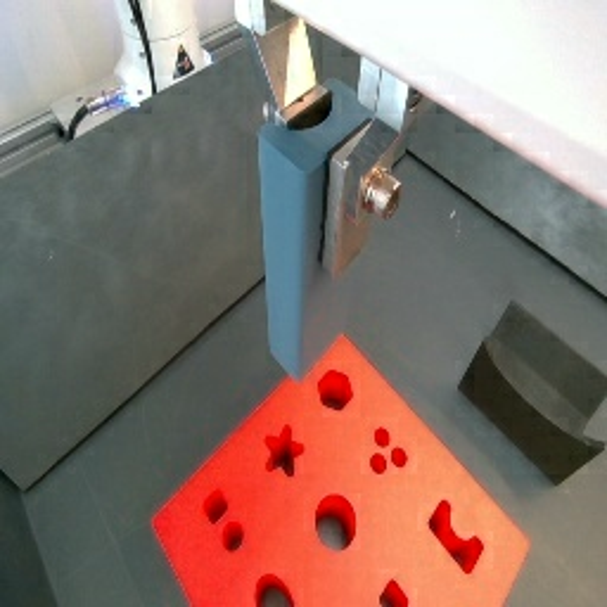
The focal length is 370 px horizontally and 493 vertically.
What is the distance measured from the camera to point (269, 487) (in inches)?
12.94

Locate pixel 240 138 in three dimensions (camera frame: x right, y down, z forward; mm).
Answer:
(-71, -159, 471)

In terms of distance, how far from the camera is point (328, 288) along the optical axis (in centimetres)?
16.9

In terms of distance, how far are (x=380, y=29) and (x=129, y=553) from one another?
391 mm

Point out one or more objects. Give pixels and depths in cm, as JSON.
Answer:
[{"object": "red board", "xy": [240, 529], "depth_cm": 32.1}]

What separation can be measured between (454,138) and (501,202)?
10.6cm

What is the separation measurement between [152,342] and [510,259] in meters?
0.49

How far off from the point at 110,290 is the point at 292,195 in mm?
334

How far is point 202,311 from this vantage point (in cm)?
45.9

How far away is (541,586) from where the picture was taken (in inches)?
13.25

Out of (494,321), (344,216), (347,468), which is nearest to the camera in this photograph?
(344,216)

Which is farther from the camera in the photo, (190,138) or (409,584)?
(190,138)

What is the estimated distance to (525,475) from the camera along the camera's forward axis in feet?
1.26

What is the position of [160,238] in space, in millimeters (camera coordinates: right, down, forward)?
(-156, -58, 424)

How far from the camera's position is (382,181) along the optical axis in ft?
0.37

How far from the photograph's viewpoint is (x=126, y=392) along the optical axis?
414mm

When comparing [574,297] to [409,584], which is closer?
[409,584]

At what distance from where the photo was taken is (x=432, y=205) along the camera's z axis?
0.58m
